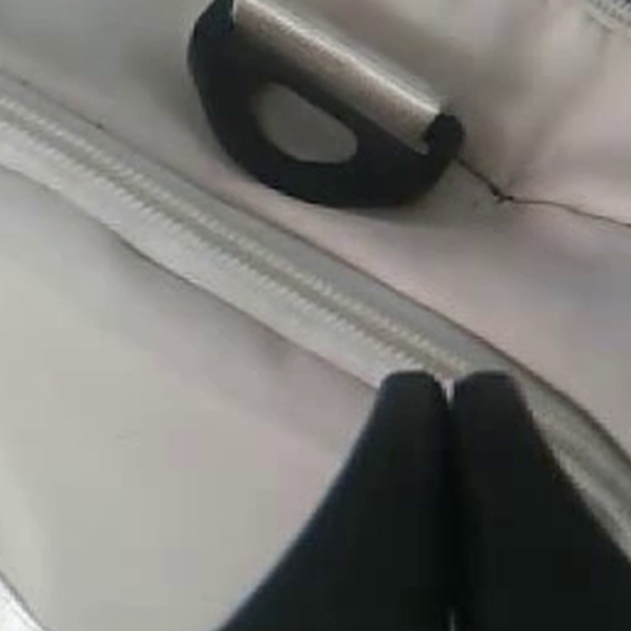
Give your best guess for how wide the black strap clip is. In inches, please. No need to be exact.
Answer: The span of the black strap clip from edge to edge is 1 inch.
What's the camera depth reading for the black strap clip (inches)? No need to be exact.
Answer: The camera's distance to the black strap clip comes out to 8 inches.
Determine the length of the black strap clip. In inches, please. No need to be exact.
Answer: Based on the photo, the length of the black strap clip is estimated at 2 inches.
